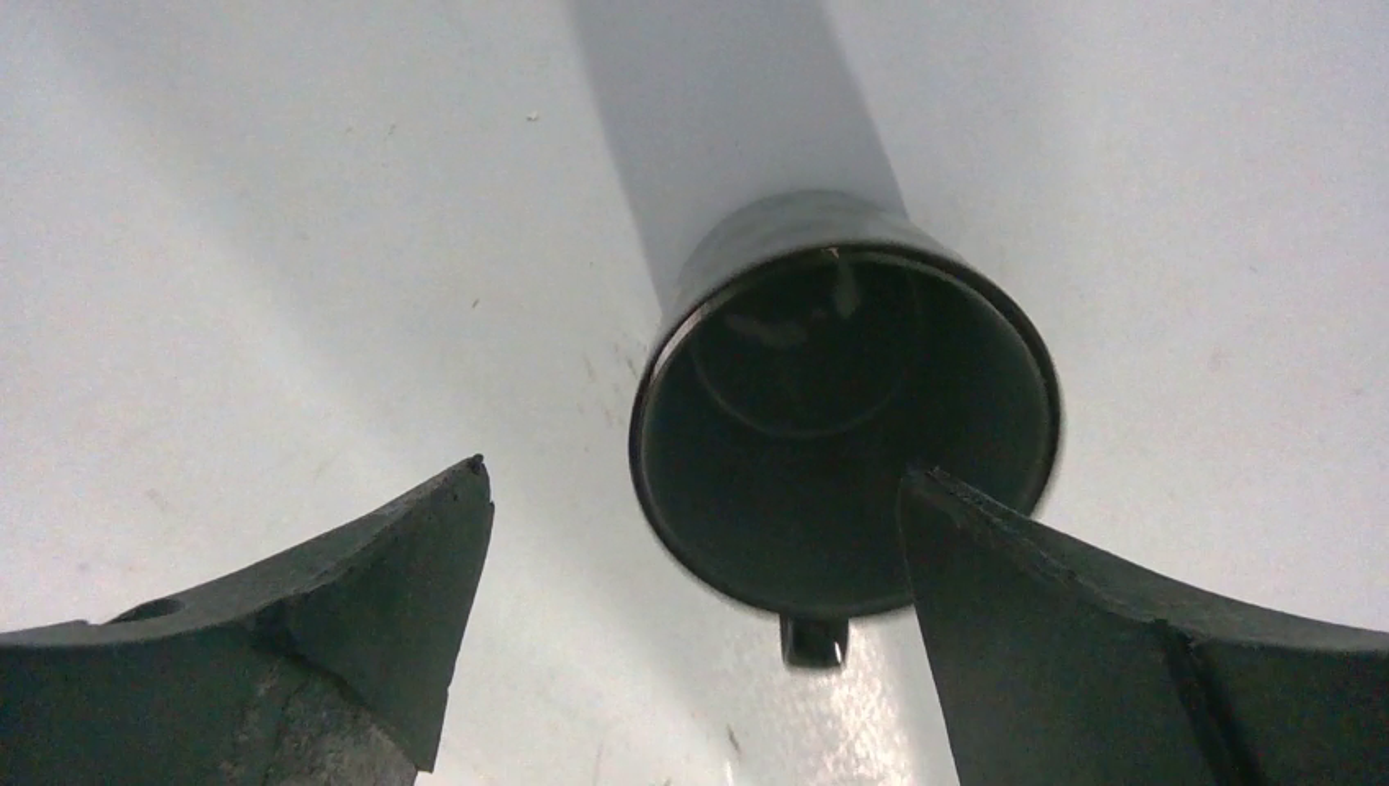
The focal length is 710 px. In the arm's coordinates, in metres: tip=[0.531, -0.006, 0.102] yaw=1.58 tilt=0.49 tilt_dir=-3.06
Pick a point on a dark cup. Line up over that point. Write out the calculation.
Dark cup: pixel (850, 364)
Spot straight below the gripper: (705, 345)
Error right in the picture ≈ 0.047 m
Error up in the picture ≈ -0.006 m
Picture right, in the arm's axes = (cos(yaw), sin(yaw)) = (cos(1.58), sin(1.58)) = (-0.009, 1.000)
Picture up, in the arm's axes = (-sin(yaw), cos(yaw)) = (-1.000, -0.009)
Move = error right × picture right + error up × picture up = 0.047 × (-0.009, 1.000) + (-0.006) × (-1.000, -0.009) = (0.006, 0.047) m
New position = tip + move = (0.531, -0.006) + (0.006, 0.047) = (0.537, 0.041) m
Distance to move = √(0.006² + 0.047²) = 0.047 m
Already lined up (within 0.02 m)? 0.047 ≥ 0.02, so no
